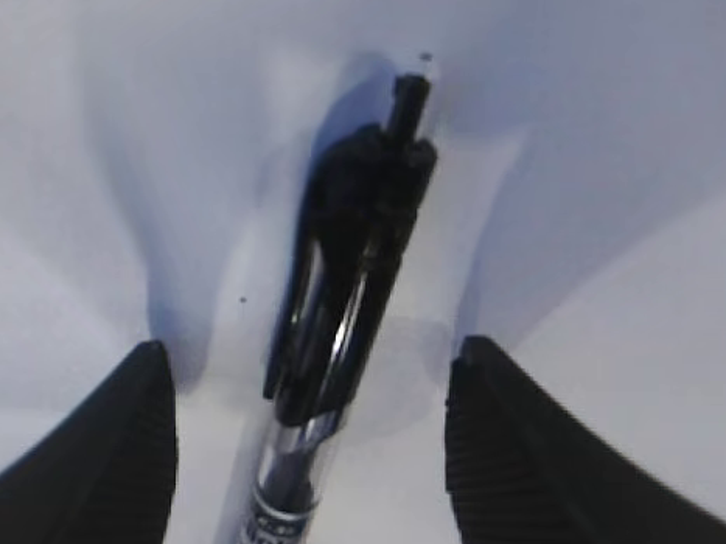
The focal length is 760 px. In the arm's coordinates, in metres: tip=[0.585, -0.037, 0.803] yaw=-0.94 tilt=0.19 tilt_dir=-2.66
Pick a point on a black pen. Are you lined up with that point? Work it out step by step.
Black pen: at (336, 325)
Spot straight below the gripper: (307, 361)
Offset right in the picture ≈ 0.005 m
Offset up in the picture ≈ 0.011 m
Picture right, in the arm's axes = (cos(yaw), sin(yaw)) = (cos(-0.94), sin(-0.94)) = (0.590, -0.808)
Picture up, in the arm's axes = (-sin(yaw), cos(yaw)) = (0.808, 0.590)
Move = offset right × picture right + offset up × picture up = 0.005 × (0.590, -0.808) + 0.011 × (0.808, 0.590) = (0.012, 0.002) m
Target = tip + move = (0.585, -0.037) + (0.012, 0.002) = (0.597, -0.035) m
Distance to move = √(0.012² + 0.002²) = 0.012 m
Lined up (within 0.02 m)? 0.012 < 0.02, so yes
